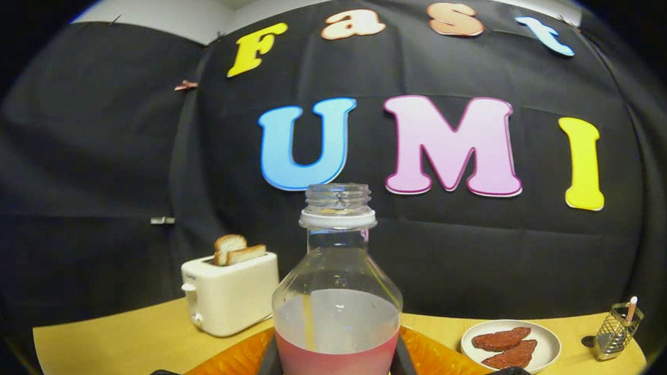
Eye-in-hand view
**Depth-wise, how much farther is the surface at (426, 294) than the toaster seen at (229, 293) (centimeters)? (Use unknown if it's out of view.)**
14.1

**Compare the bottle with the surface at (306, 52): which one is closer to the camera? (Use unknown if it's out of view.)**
bottle

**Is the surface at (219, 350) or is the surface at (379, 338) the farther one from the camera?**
surface at (219, 350)

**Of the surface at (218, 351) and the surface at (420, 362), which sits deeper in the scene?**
surface at (218, 351)

